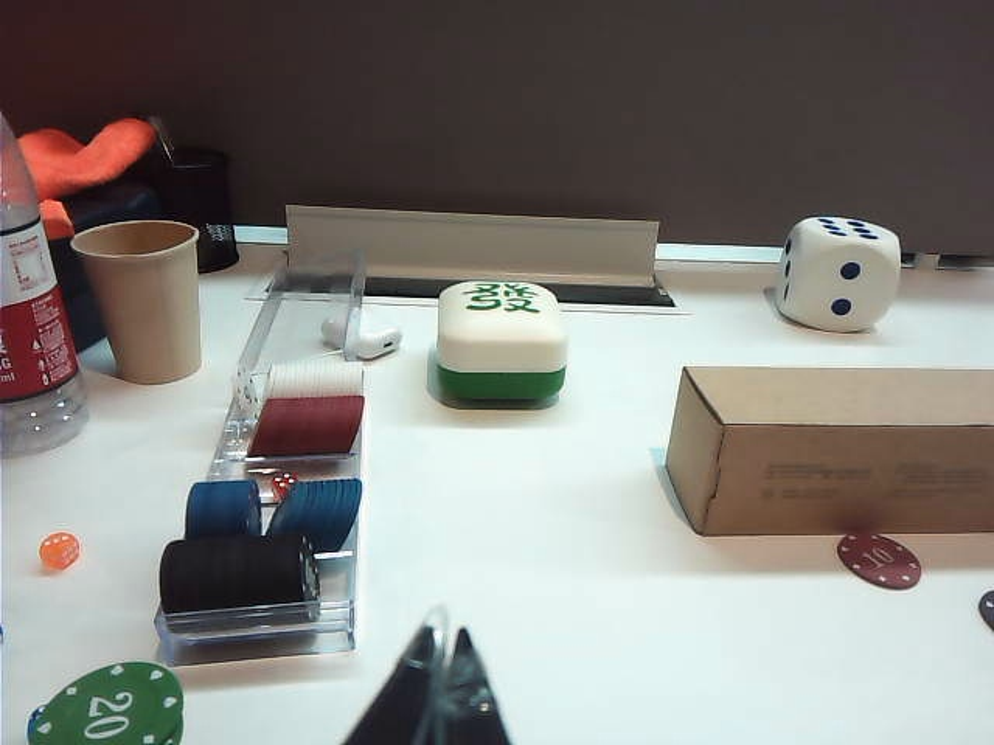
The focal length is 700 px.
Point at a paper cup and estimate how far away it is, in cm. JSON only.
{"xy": [140, 263], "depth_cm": 43.2}
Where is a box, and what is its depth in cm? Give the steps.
Pixel: (792, 450)
Edges: (830, 368), (830, 533)
Size in pixels = 533 - 368 = 165 px
True size ≈ 8.9 cm
Depth = focal length · true size / size in pixels = 700 · 8.9 / 165 = 37.8 cm
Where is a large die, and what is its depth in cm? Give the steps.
Pixel: (841, 263)
Edges: (829, 329), (848, 219)
Size in pixels = √((848 - 829)² + (329 - 219)²) = 112 px
True size ≈ 10.0 cm
Depth = focal length · true size / size in pixels = 700 · 10.0 / 112 = 62.5 cm
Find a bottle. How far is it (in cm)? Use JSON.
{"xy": [42, 396], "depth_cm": 39.2}
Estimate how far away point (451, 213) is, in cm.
69.4
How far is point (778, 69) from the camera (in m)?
0.670
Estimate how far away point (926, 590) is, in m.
0.340
